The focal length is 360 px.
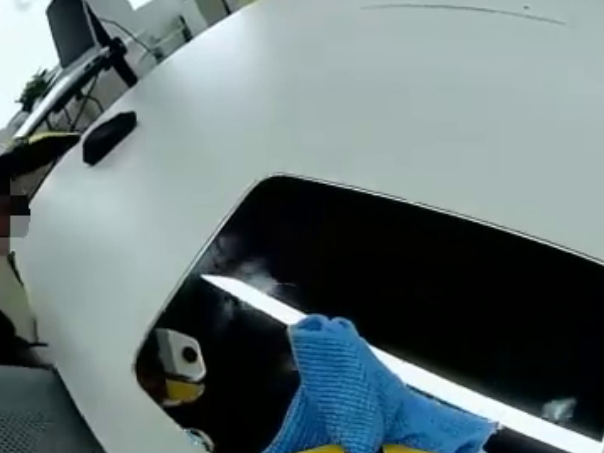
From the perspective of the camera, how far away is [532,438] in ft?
0.30

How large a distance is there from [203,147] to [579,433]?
339mm

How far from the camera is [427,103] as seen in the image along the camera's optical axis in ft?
0.80

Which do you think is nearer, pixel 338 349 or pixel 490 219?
pixel 338 349

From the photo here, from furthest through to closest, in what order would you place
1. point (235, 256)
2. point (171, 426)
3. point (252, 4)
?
point (252, 4) → point (235, 256) → point (171, 426)

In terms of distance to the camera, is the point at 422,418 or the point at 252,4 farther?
the point at 252,4

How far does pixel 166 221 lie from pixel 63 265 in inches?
6.14

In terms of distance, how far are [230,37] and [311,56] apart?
317 millimetres

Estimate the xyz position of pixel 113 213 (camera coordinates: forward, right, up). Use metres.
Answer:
(0.319, -0.187, 0.020)

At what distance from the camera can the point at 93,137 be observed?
450 mm

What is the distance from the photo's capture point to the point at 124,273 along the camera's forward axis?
0.25 metres

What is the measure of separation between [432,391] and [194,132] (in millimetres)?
326

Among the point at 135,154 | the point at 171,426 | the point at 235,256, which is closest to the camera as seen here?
the point at 171,426

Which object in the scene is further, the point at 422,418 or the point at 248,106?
the point at 248,106

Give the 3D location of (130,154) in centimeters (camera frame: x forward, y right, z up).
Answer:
(40.2, -21.3, 9.7)

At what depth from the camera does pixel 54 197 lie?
0.47 meters

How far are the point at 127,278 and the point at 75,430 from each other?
4.84 inches

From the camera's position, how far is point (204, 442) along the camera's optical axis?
141 millimetres

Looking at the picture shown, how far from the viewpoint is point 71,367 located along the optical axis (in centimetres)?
21.4

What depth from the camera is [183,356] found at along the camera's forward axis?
0.18m

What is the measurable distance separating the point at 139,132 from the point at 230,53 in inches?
7.60

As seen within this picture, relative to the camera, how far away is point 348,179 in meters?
0.21

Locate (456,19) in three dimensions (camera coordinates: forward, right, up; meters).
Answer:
(0.343, 0.170, 0.257)
